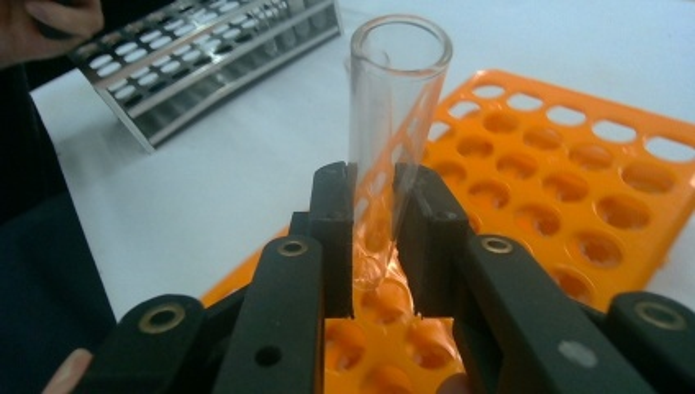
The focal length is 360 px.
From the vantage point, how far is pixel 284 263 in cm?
7.0

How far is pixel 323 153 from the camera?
0.903 feet

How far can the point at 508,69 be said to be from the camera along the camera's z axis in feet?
0.971

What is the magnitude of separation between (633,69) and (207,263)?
335 mm

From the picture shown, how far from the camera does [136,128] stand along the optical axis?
305 mm

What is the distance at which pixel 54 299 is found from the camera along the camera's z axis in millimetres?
296

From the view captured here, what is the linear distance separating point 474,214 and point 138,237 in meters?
0.234

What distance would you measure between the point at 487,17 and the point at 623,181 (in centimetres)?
27.5

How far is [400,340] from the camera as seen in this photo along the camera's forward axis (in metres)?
0.127

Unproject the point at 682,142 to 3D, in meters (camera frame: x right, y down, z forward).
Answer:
(0.147, -0.024, 0.155)

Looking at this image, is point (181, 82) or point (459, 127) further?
point (181, 82)

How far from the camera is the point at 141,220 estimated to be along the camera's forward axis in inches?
10.60

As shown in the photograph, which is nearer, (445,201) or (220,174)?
(445,201)

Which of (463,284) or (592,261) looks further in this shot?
(592,261)

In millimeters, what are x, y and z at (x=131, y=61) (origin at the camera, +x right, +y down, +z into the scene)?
(-174, -109, 287)

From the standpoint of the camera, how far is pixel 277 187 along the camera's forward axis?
0.856ft

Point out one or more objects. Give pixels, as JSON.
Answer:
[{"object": "clear glass test tube", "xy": [392, 123]}]

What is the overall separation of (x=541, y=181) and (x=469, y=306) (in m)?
0.106
